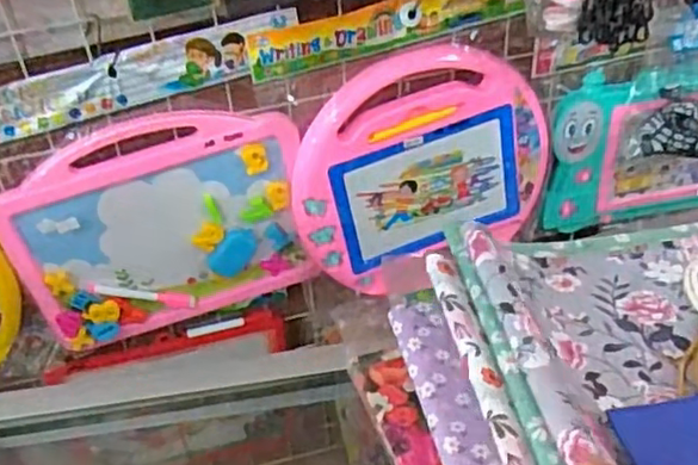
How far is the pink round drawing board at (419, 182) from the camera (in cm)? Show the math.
Edge pixels: (293, 168), (549, 168)
Physical span ≈ 26.8 cm
Span in pixels = 549 - 293 = 256 px
Focal length ≈ 740 px
Distance = focal length * physical span / span in pixels = 740 * 26.8 / 256 = 77.5 cm
